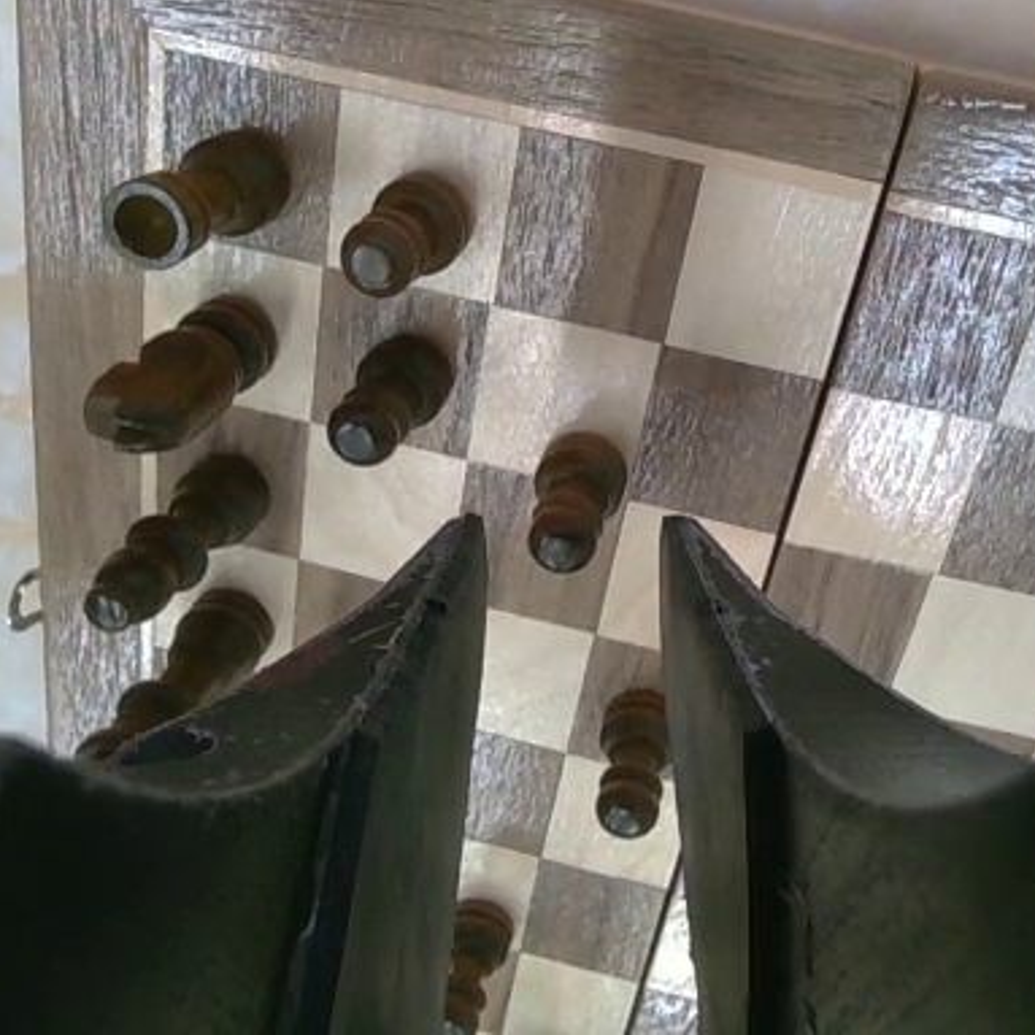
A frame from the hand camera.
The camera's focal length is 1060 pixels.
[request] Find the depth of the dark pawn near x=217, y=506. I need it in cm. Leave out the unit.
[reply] 19
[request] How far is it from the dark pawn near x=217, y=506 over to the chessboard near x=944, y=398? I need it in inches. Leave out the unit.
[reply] 5
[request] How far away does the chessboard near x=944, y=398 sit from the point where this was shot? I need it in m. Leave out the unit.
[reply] 0.18
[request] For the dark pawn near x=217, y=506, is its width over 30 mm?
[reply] No
